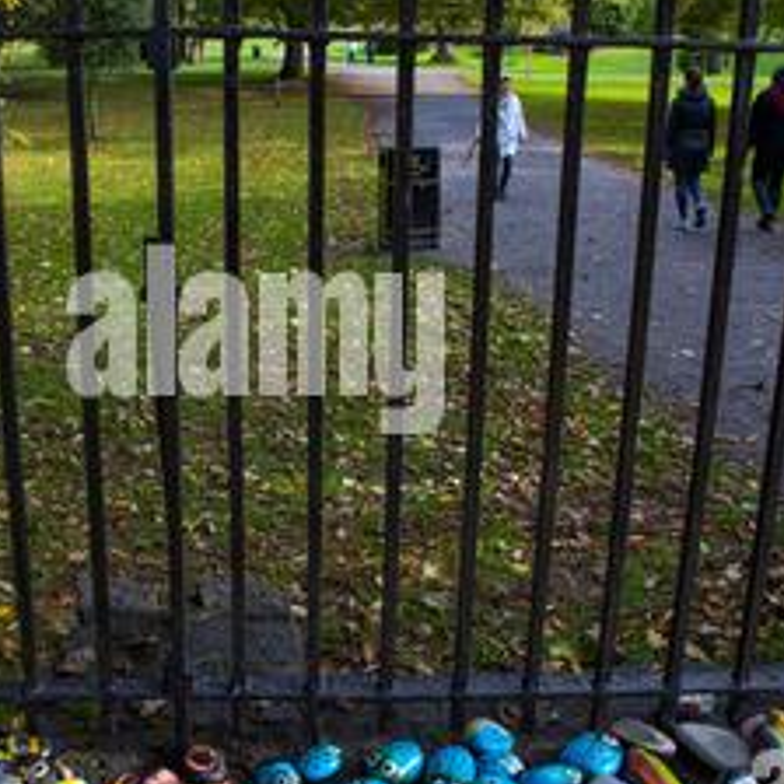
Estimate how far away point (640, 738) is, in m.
2.896
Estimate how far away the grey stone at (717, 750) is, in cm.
285.0
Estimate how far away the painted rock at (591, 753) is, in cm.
280.5
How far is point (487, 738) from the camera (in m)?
2.867
